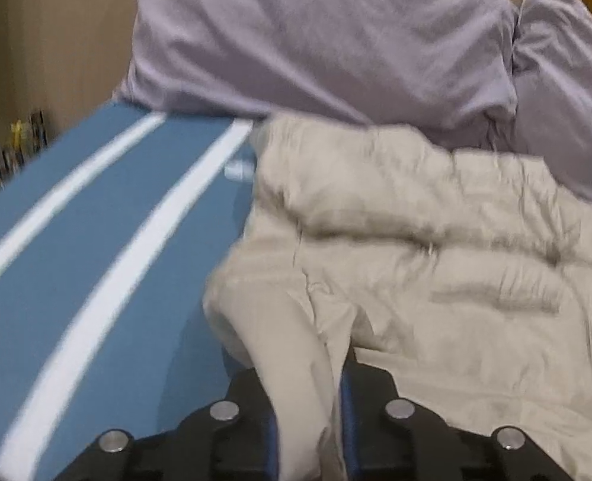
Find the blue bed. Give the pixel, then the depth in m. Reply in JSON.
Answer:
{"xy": [35, 250], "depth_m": 0.291}

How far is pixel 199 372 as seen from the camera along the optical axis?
23.9 cm

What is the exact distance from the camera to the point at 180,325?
0.264 m

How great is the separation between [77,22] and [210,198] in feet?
2.086

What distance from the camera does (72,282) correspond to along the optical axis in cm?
27.4

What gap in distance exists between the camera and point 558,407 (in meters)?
0.189

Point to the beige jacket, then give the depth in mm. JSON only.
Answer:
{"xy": [461, 244], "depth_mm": 298}

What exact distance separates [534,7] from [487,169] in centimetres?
36.0

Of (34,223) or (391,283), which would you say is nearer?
(391,283)

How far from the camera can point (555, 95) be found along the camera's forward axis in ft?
1.458

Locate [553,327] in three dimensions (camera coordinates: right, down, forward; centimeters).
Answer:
(22.2, 7.4, 25.2)

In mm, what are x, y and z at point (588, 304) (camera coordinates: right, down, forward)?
(290, 62, 273)

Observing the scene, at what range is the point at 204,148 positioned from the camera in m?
0.455

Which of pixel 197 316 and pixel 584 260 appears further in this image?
pixel 584 260

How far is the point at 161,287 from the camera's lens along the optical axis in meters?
0.286

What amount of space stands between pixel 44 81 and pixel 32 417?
86.3 centimetres

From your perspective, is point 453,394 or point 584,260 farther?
point 584,260

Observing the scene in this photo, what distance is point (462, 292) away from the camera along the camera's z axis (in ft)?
0.882

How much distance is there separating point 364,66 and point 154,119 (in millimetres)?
318
